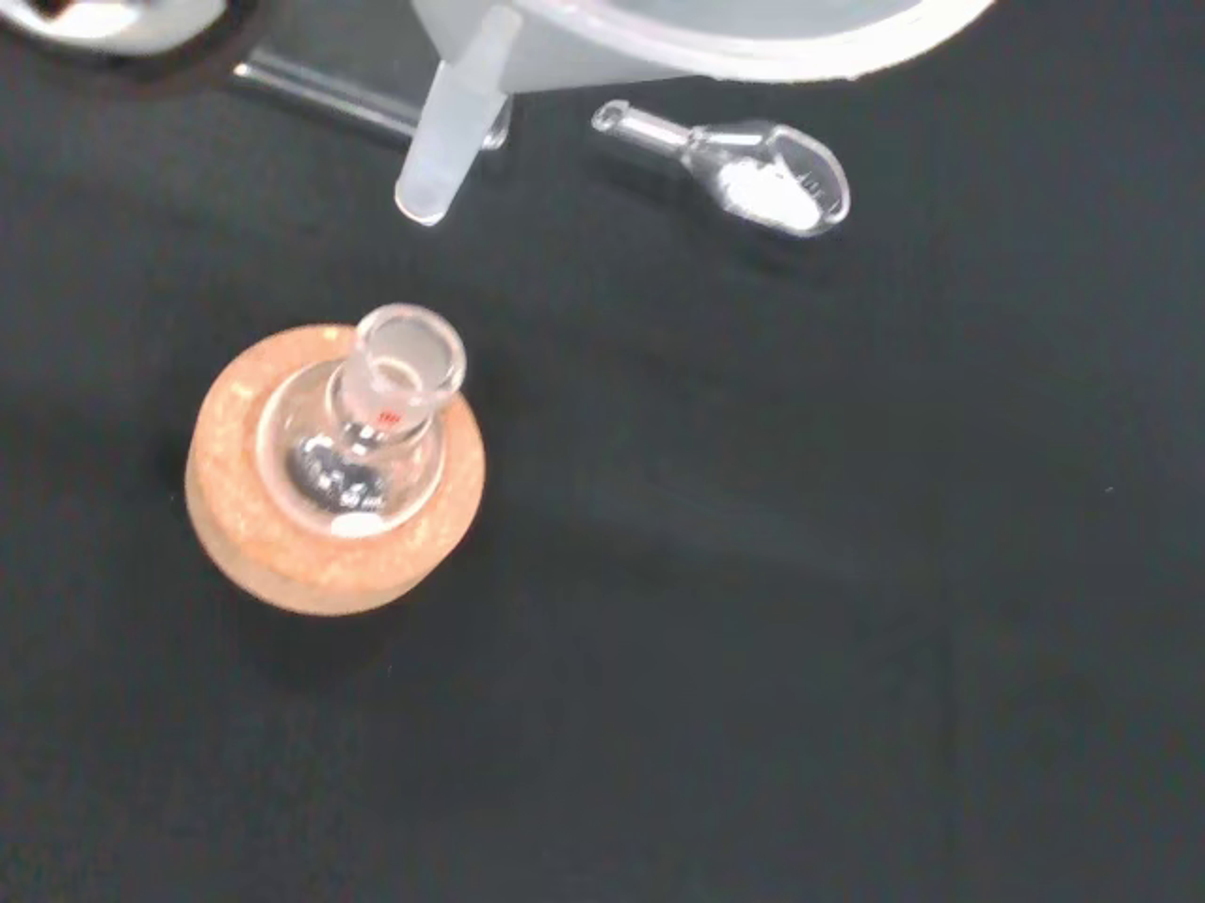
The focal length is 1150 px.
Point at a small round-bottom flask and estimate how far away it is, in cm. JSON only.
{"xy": [349, 437], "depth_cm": 29.3}
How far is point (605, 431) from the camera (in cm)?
38.7
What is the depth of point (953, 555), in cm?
43.1
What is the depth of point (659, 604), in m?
0.37
